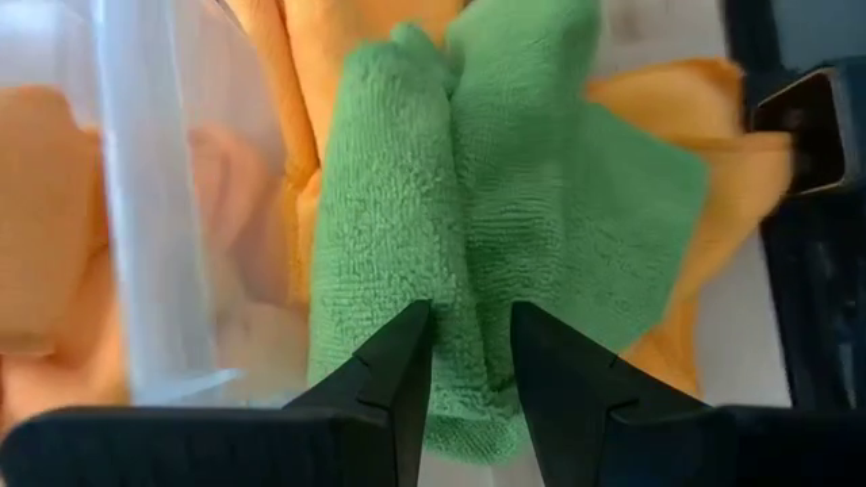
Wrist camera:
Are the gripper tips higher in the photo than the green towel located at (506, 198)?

No.

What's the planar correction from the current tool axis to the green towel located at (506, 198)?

Move 1.0 centimetres right and 2.6 centimetres up.

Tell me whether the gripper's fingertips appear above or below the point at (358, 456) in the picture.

In the picture, the gripper's fingertips are above the point at (358, 456).

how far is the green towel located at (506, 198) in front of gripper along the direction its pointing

Looks like 2.5 centimetres.

